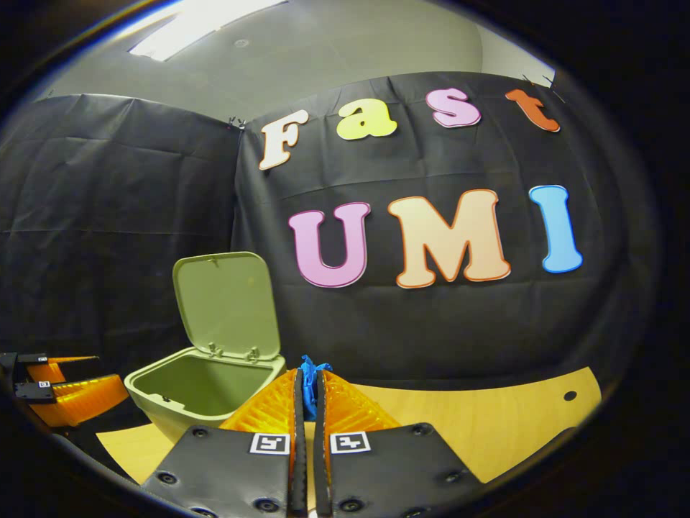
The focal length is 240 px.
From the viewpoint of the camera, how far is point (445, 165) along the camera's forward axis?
0.689 m

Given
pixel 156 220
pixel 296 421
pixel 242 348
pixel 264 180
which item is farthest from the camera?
pixel 264 180

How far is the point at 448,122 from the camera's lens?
675mm

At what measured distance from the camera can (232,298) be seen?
34.6cm

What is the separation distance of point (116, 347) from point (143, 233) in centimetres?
57.9

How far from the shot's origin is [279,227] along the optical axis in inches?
38.27

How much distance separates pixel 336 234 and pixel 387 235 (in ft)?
0.624

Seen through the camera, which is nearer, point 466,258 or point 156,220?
point 466,258

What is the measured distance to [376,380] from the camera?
2.516 ft

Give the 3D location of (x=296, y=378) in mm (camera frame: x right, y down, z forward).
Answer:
(-25, 75, 115)

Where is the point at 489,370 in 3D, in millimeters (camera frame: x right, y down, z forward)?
(502, 387, 593)

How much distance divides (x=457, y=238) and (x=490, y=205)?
0.552ft

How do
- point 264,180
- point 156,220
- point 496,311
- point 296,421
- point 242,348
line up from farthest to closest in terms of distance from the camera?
point 264,180
point 156,220
point 496,311
point 242,348
point 296,421

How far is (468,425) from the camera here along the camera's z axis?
36.1cm

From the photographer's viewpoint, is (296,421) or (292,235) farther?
(292,235)

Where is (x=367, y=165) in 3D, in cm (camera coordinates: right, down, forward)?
(9.5, -39.3, 81.7)

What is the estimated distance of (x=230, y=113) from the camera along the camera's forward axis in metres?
1.261

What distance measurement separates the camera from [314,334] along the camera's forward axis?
888 mm

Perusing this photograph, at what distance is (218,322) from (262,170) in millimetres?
942

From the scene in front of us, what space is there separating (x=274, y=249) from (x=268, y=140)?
652 mm

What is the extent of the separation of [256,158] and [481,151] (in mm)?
1012

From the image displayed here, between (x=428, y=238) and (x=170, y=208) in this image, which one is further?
(x=170, y=208)

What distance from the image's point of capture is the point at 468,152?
649 mm
